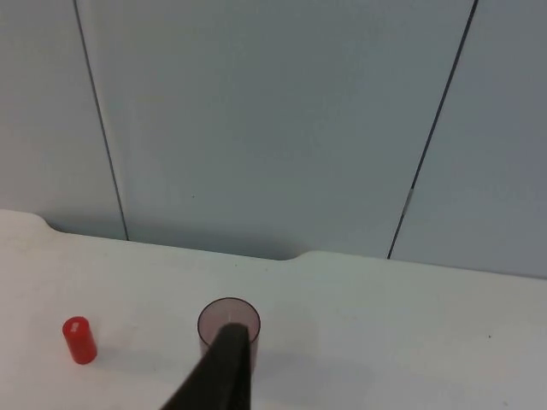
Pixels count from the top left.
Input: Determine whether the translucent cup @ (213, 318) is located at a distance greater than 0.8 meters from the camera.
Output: no
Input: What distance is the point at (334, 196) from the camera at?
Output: 0.710 meters
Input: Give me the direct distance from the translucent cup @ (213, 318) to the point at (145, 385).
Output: 0.120 meters
